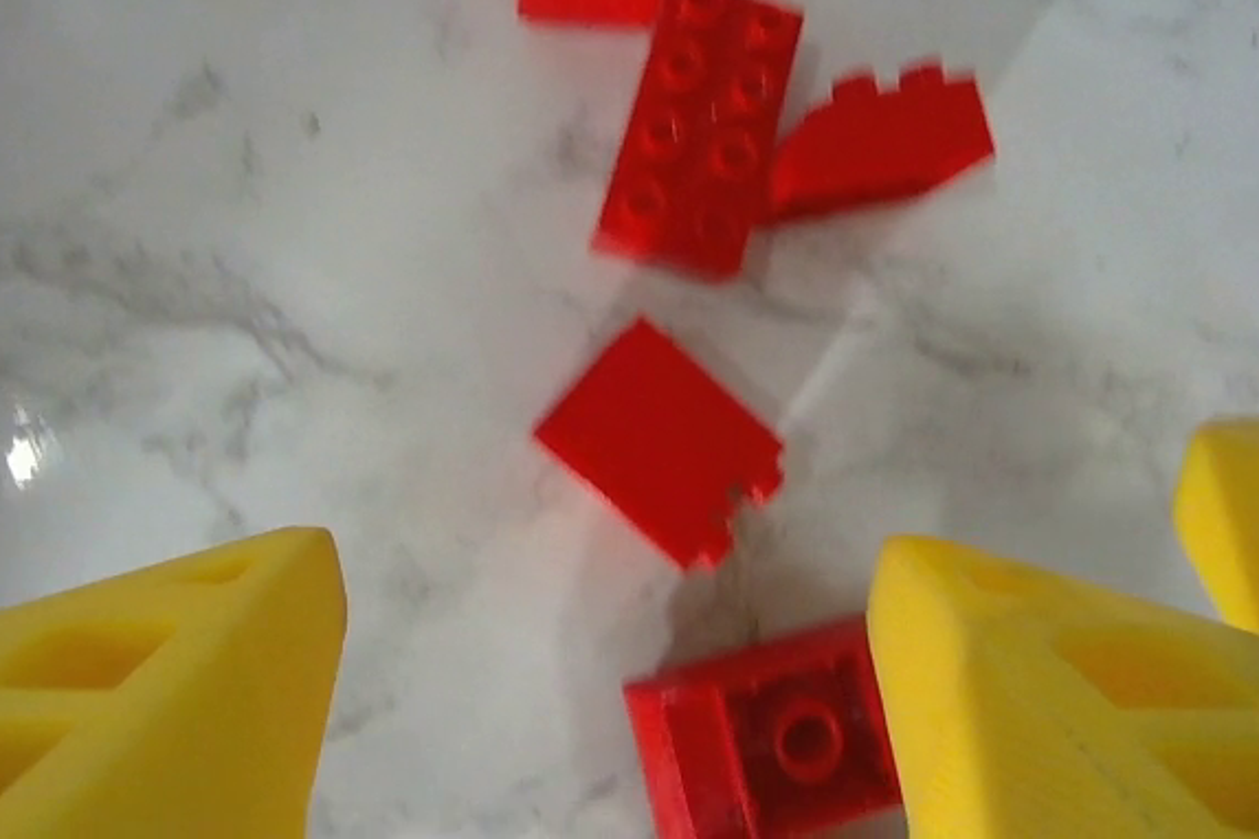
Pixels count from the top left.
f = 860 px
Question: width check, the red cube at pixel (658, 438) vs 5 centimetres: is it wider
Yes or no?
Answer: no

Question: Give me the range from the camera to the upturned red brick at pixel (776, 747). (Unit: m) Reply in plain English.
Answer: The upturned red brick at pixel (776, 747) appears at a camera distance of 0.164 metres.

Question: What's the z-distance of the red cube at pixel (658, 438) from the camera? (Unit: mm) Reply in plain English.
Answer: The estimated depth of the red cube at pixel (658, 438) from the camera is 161 millimetres.

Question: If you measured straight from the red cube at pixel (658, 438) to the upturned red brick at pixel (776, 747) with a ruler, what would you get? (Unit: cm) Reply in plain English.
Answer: Taking depth into account, the red cube at pixel (658, 438) and the upturned red brick at pixel (776, 747) are 6.5 centimetres apart.

